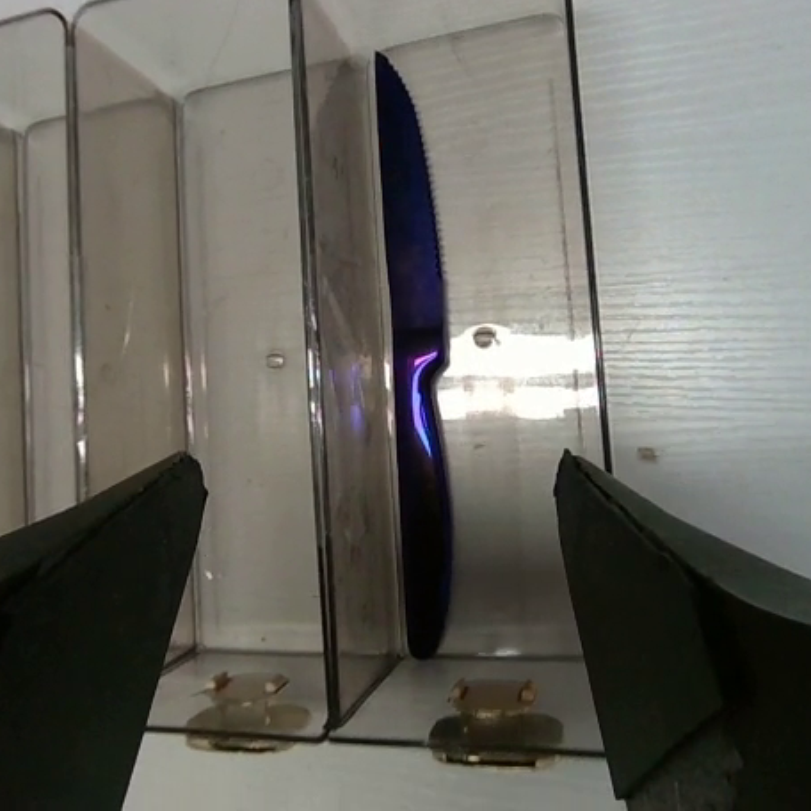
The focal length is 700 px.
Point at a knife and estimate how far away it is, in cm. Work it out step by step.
Position in the image: (418, 385)
Edges: (404, 84), (436, 649)
Size in the image = √((436 − 404)² + (649 − 84)²) = 566 px
Real size ≈ 20.2 cm
Depth = focal length × real size ÷ size in the image = 700 × 20.2 ÷ 566 = 25.0 cm
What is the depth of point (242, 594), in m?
0.26
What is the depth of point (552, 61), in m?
0.24
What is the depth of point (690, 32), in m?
0.23
